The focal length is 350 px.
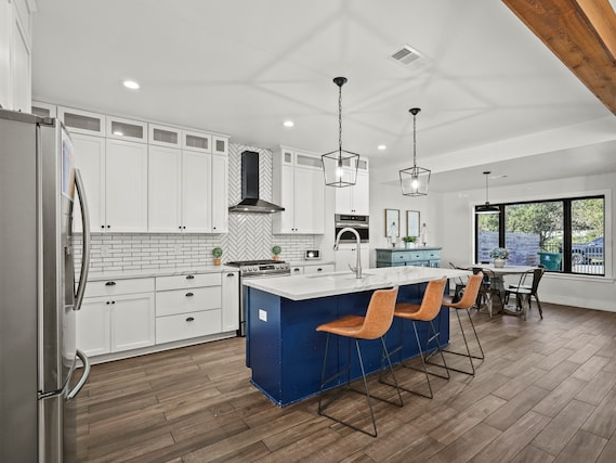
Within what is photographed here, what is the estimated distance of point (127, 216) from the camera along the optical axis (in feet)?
13.1

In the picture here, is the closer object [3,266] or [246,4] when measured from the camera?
[3,266]

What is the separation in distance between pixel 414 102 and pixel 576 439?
10.0ft

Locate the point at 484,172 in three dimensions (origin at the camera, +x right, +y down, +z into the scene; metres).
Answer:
(2.96, -0.98, 5.73)

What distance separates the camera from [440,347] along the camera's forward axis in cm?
379

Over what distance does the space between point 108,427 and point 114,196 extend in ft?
7.94

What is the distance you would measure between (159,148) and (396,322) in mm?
3364

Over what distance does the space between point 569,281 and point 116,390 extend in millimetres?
7209

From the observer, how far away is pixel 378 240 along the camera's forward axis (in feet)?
23.3

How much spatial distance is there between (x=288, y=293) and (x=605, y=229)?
623 centimetres

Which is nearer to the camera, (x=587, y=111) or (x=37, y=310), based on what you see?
(x=37, y=310)

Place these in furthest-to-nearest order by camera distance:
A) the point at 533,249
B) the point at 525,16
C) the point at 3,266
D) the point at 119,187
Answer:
the point at 533,249 → the point at 119,187 → the point at 525,16 → the point at 3,266

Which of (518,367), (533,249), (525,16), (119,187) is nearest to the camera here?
(525,16)

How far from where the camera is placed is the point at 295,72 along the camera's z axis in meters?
2.95

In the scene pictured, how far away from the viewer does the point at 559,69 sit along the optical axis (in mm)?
2819

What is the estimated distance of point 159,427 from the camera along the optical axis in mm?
2418

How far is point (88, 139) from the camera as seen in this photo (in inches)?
149

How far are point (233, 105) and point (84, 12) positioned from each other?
1593 millimetres

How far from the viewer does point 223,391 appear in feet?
9.59

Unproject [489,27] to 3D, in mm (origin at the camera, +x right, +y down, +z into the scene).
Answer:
(1211, -1353, 2276)

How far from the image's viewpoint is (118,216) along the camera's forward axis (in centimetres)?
395

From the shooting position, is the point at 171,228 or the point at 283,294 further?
the point at 171,228

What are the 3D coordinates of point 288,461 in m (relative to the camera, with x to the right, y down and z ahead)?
(-0.11, 1.33, 2.02)
